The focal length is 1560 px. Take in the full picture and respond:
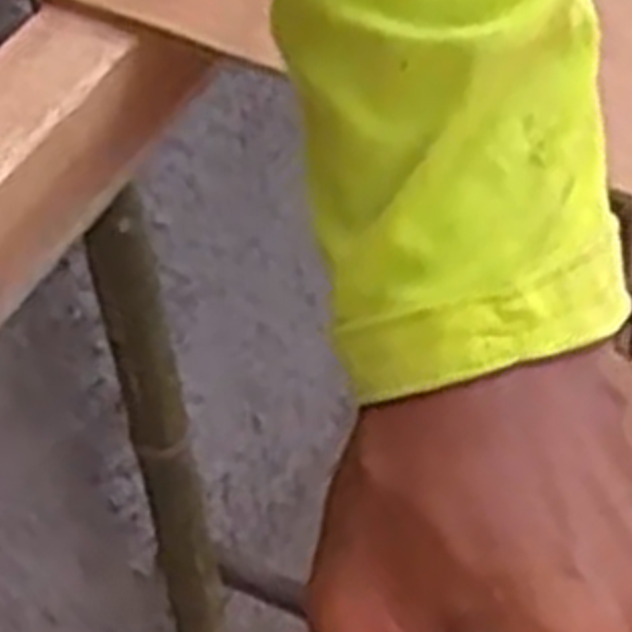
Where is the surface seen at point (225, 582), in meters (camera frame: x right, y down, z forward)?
(-0.121, 0.355, 2.079)

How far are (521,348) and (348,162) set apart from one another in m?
0.058

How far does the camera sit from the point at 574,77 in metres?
0.362

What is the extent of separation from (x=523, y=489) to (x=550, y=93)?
0.092 metres

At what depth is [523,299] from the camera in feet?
1.124

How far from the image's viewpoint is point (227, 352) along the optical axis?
6.903ft

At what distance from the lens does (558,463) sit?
332 millimetres

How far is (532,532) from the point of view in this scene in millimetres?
323

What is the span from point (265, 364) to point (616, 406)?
1.860 meters

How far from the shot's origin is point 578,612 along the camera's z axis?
0.315 m

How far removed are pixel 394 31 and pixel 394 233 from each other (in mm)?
43

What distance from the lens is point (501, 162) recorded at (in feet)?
1.152

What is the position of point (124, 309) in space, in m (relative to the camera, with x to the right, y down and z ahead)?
(-0.198, -0.005, 1.657)

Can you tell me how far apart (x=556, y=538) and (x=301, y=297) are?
1.972 meters

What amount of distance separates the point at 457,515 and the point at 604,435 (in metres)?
0.040

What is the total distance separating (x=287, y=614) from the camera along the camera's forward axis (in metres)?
2.040

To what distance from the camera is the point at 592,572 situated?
32.0cm

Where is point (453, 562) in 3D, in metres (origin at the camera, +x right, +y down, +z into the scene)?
(0.029, 0.052, 0.325)
